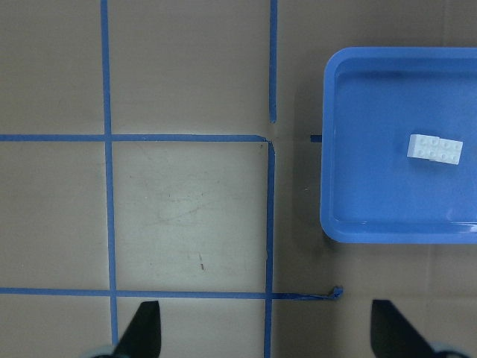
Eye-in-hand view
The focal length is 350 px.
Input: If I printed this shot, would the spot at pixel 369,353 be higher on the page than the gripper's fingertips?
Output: no
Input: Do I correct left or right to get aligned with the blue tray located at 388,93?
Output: right
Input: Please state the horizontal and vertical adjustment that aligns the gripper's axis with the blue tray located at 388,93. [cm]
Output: right by 19.6 centimetres / up by 14.2 centimetres
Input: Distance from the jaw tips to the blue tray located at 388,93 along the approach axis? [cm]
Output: 35.2 centimetres
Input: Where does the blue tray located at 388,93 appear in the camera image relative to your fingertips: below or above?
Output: above
